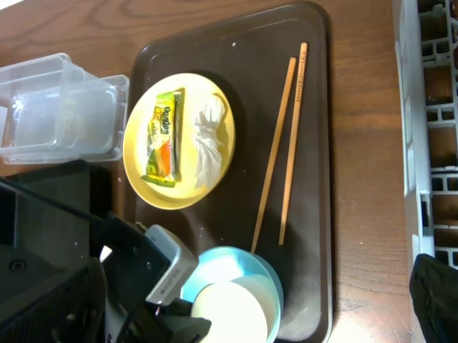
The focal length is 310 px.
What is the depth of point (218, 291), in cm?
28.2
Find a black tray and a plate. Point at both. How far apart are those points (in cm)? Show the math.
Black tray: pixel (237, 51), depth ≈ 40.8 cm
Plate: pixel (169, 198), depth ≈ 42.3 cm
Gap across the image ≈ 21.6 cm
Depth gap = 42.3 - 40.8 = 1.5 cm
Total distance = sqrt(gap across the image^2 + depth gap^2) = sqrt(21.6^2 + 1.5^2) = 21.7 cm
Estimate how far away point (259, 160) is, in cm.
37.7
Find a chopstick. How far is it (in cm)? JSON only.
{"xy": [294, 60], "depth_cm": 36.7}
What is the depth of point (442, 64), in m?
0.297
